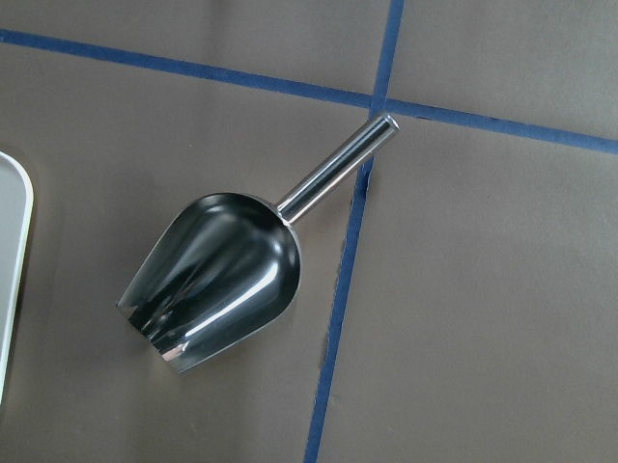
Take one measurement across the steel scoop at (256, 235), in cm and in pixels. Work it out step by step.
Actual span ≈ 23.2 cm
Edge pixels: (151, 342), (376, 116)
Span in pixels = √((376 - 151)² + (342 - 116)²) = 319 px
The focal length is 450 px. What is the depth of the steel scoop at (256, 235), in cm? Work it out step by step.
Depth = focal length · actual span / span in pixels = 450 · 23.2 / 319 = 32.7 cm
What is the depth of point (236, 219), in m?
0.310
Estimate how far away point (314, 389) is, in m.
0.347
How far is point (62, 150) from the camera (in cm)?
34.0
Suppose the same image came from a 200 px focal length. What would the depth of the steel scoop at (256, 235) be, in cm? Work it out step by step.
Depth = focal length · actual span / span in pixels = 200 · 23.2 / 319 = 14.5 cm
